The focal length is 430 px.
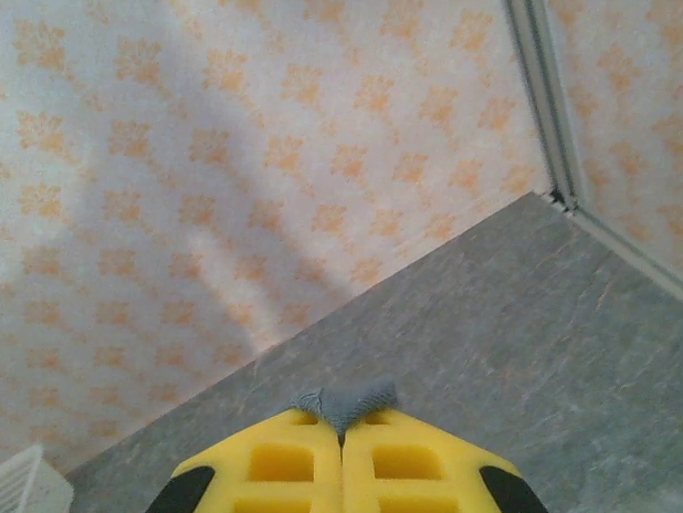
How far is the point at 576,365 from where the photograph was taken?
0.489 m

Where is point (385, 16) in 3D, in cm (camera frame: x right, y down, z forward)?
(5.2, -28.7, 51.1)

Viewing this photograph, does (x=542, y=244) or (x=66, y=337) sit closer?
(x=542, y=244)

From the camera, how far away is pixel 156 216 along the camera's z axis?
0.591 metres

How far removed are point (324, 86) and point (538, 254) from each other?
0.378 m

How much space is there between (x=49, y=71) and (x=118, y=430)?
63.5 centimetres

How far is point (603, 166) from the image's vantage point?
58.7 centimetres

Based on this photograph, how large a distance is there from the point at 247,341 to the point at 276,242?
0.668 feet

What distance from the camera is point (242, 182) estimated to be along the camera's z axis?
59.2 cm

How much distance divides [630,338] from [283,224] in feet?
1.519

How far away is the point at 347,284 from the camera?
73.2 centimetres

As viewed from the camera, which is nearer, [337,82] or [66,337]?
[337,82]

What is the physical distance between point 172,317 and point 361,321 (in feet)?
0.994

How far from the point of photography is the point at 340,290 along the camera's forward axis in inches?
28.90

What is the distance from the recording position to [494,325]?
576 mm

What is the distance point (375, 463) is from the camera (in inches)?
2.74

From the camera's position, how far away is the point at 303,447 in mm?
71

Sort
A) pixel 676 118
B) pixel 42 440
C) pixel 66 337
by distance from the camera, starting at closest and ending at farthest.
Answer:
pixel 676 118 → pixel 66 337 → pixel 42 440

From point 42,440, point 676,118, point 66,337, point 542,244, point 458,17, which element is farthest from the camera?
point 42,440

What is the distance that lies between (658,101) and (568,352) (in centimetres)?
28.4

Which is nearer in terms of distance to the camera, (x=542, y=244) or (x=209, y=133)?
(x=209, y=133)

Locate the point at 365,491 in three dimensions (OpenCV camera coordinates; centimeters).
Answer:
(0.3, 3.2, 5.9)

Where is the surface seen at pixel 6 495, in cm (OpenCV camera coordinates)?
(-59.5, 42.4, 76.7)
